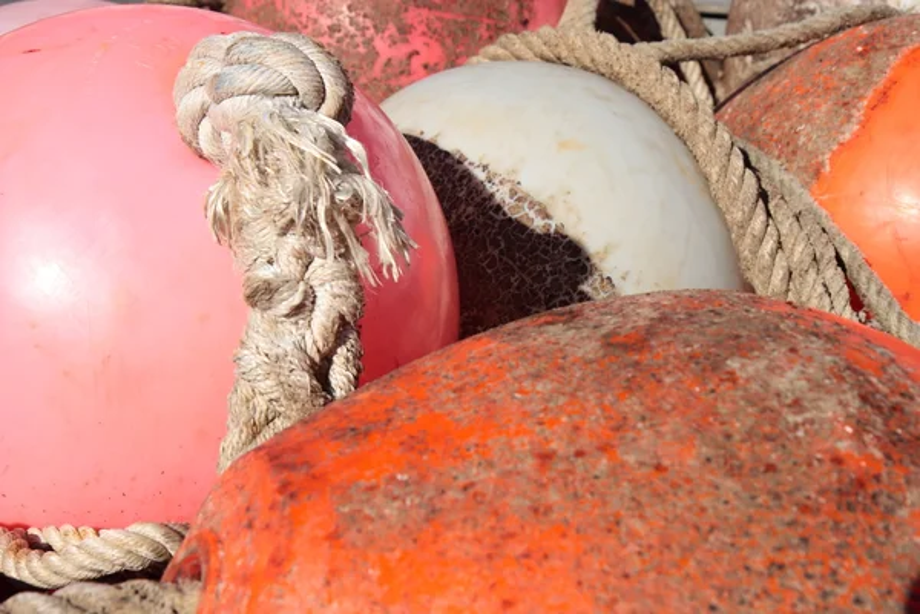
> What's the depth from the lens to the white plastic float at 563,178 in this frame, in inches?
It's roughly 51.9 in from the lens.
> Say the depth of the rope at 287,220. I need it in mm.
That's 982 mm.
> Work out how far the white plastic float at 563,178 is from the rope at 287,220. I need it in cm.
It's about 39.0 cm.
